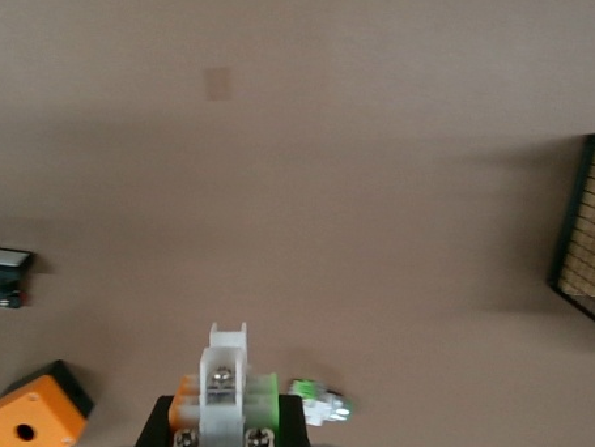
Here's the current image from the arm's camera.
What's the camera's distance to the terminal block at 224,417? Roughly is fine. 13 centimetres
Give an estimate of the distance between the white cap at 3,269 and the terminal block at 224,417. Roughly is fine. 44 centimetres
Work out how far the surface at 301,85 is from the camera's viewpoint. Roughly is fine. 47 centimetres
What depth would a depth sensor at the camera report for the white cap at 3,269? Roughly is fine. 48 centimetres
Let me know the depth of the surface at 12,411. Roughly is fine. 49 centimetres
